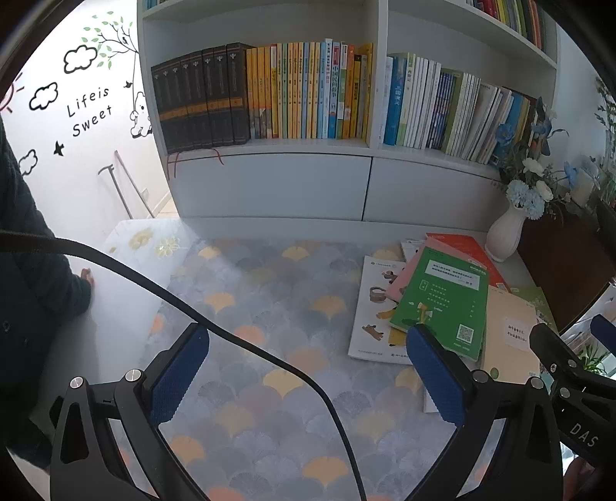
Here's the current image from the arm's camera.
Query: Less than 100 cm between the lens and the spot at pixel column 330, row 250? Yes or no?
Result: Yes
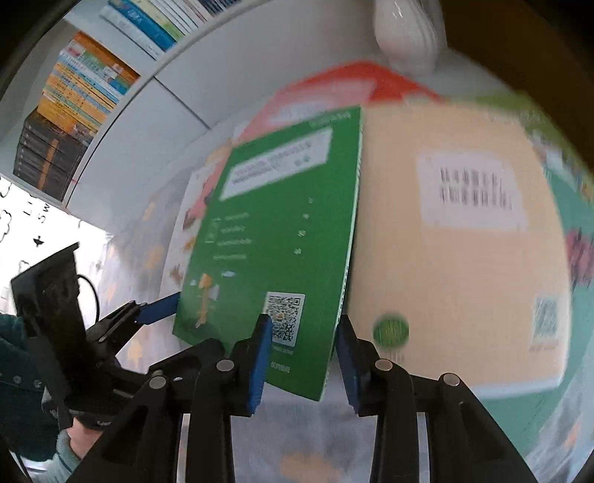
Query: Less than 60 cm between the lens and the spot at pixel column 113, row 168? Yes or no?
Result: Yes
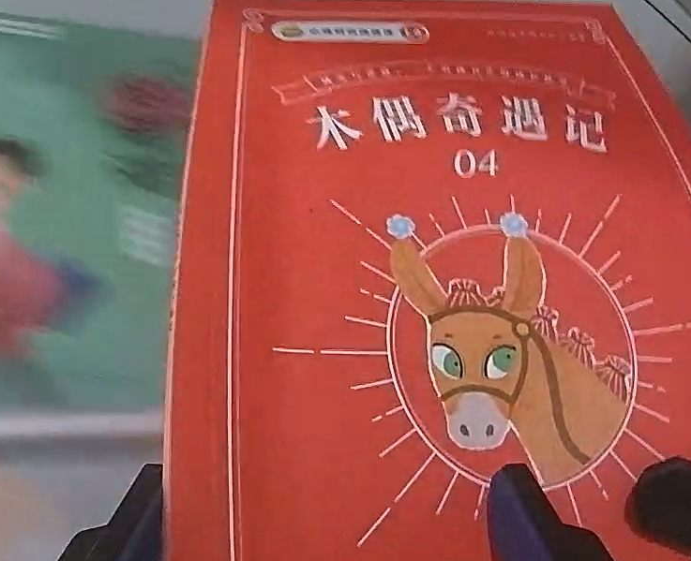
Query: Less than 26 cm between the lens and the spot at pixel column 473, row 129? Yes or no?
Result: Yes
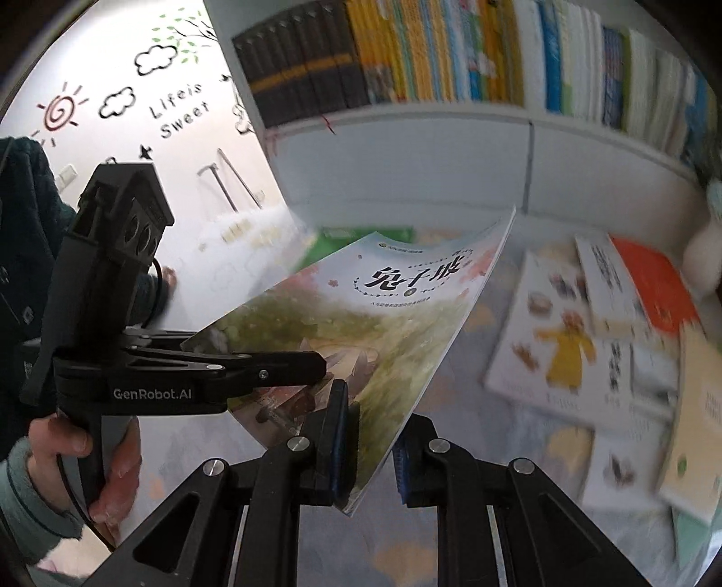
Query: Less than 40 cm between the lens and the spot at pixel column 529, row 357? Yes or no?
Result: Yes
